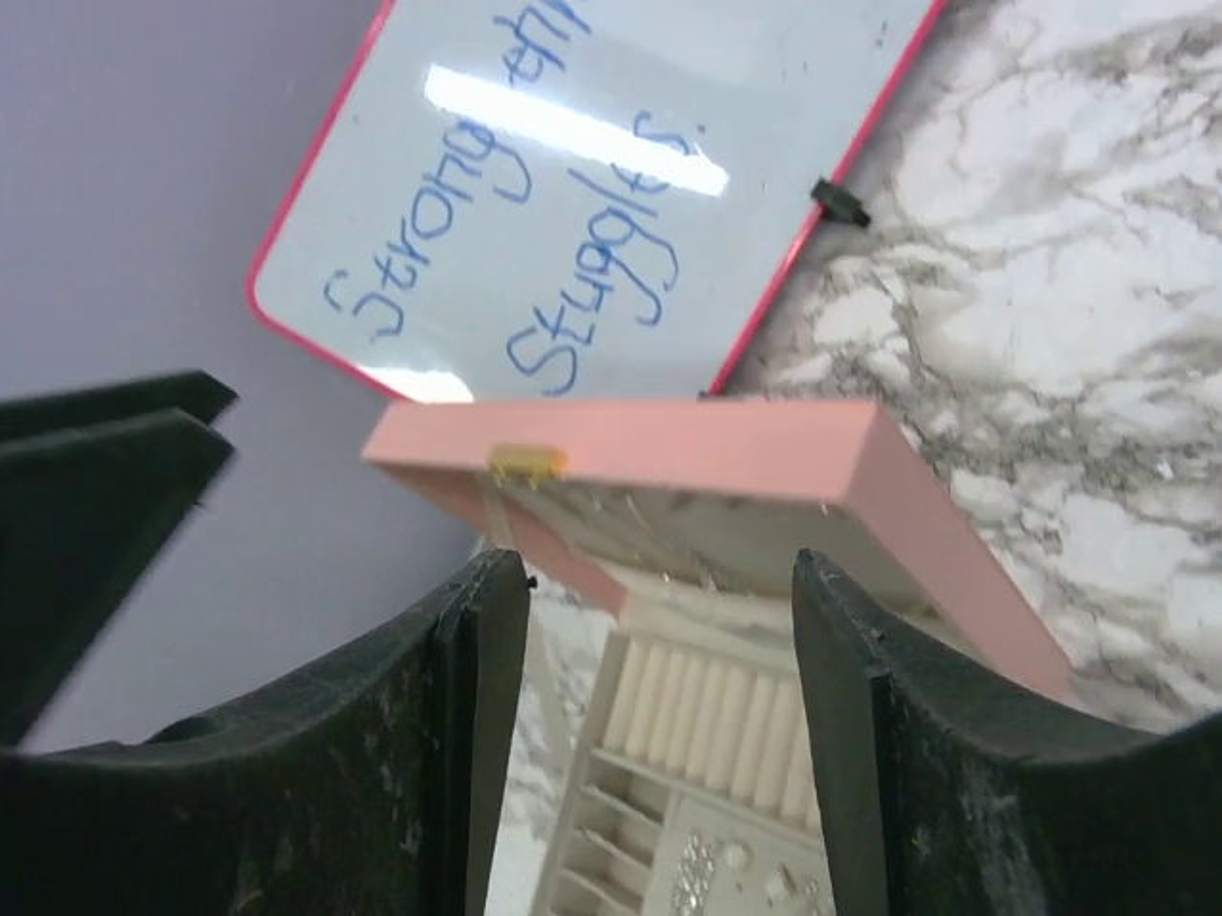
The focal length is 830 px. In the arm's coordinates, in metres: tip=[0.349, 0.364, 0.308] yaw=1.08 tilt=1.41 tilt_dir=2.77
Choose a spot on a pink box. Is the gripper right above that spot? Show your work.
Pink box: pixel (677, 488)
Going straight down, the gripper lands at: (1101, 763)
Offset right in the picture ≈ -0.032 m
Offset up in the picture ≈ 0.045 m
Picture right, in the arm's axes = (cos(yaw), sin(yaw)) = (cos(1.08), sin(1.08)) = (0.471, 0.882)
Picture up, in the arm's axes = (-sin(yaw), cos(yaw)) = (-0.882, 0.471)
Move = offset right × picture right + offset up × picture up = -0.032 × (0.471, 0.882) + 0.045 × (-0.882, 0.471) = (-0.055, -0.007) m
New position = tip + move = (0.349, 0.364) + (-0.055, -0.007) = (0.294, 0.357) m
Distance to move = √((-0.055)² + (-0.007)²) = 0.055 m
Lined up (within 0.02 m)? 0.055 ≥ 0.02, so no
